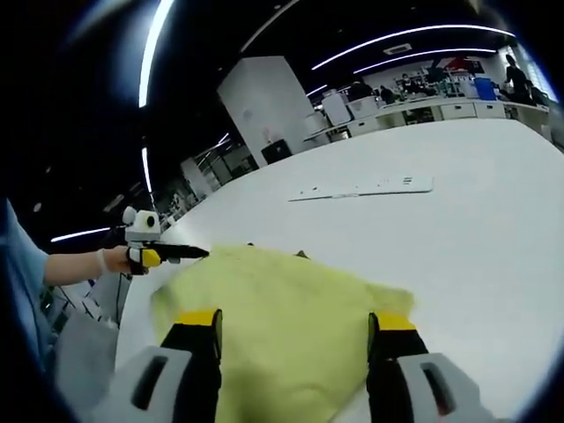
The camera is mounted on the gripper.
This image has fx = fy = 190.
Question: How far off is the garment @ column 282, row 308 from whoever took this picture?
A. 3 centimeters
B. 5 centimeters
C. 9 centimeters
D. 16 centimeters
Answer: D.

Question: Find the distance between the garment @ column 282, row 308 and the flat white template strip @ column 361, row 187.
A. 24 centimeters
B. 11 centimeters
Answer: A.

Question: Depth estimate for the flat white template strip @ column 361, row 187, please.
A. 30 centimeters
B. 10 centimeters
C. 20 centimeters
D. 14 centimeters
Answer: A.

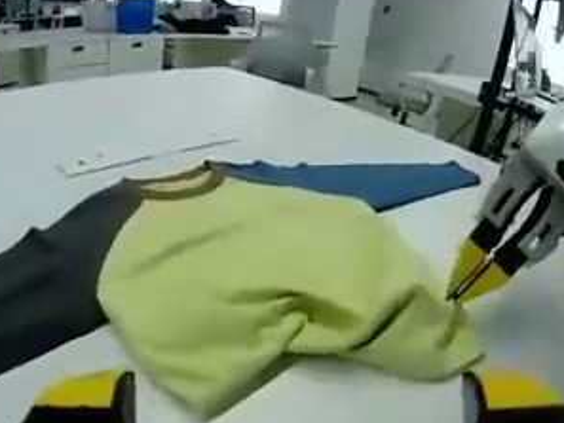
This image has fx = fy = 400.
Question: How far off is the thin pale strip @ column 145, row 156 from whoever took this picture?
A. 54 centimeters
B. 81 centimeters
Answer: A.

Question: Find the distance between point column 12, row 222 and the thin pale strip @ column 145, row 156.
A. 43 centimeters
B. 23 centimeters
Answer: B.

Question: Depth estimate for the yellow-green long-sleeved shirt @ column 270, row 279, please.
A. 81 centimeters
B. 50 centimeters
C. 30 centimeters
Answer: C.

